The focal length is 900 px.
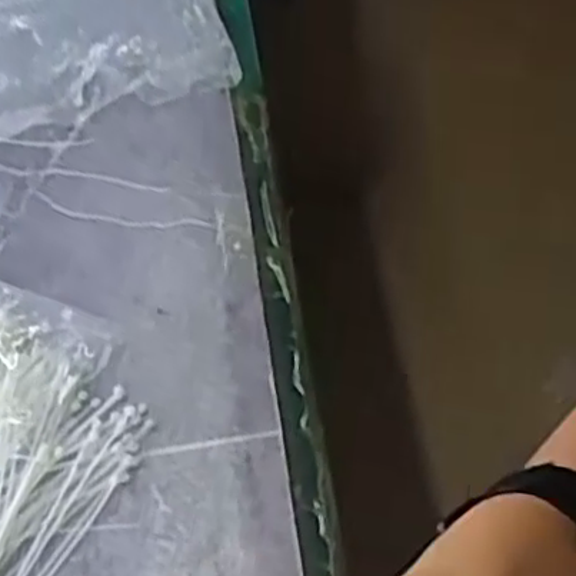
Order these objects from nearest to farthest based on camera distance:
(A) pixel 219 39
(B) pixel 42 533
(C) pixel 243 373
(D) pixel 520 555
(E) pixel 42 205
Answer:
(D) pixel 520 555 < (B) pixel 42 533 < (C) pixel 243 373 < (E) pixel 42 205 < (A) pixel 219 39

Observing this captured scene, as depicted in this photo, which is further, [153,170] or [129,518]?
[153,170]

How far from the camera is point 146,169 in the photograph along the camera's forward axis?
560mm

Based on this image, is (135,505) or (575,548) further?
(135,505)

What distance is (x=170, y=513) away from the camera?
41.6 cm

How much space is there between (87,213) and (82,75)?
5.00 inches

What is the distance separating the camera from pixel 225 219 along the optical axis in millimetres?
530

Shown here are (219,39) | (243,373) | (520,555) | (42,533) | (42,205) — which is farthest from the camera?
(219,39)

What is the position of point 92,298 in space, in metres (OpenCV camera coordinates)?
(-0.107, 0.006, 0.495)

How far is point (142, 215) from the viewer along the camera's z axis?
536 mm

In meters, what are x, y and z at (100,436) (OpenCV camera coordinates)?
(-0.093, 0.074, 0.442)

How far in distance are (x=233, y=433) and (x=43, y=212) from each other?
0.198 metres

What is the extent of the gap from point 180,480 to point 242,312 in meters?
0.103

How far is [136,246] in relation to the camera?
1.719ft

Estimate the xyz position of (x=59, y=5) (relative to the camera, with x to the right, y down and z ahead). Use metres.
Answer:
(-0.169, -0.208, 0.679)

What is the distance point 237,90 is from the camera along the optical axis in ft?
1.978

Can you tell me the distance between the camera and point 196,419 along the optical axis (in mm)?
447

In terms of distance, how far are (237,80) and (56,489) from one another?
0.990 ft

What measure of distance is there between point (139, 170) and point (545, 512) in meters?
0.358

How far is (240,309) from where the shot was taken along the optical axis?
487 mm

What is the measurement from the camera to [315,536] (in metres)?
0.407

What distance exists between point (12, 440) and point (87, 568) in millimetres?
74

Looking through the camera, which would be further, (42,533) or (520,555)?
(42,533)
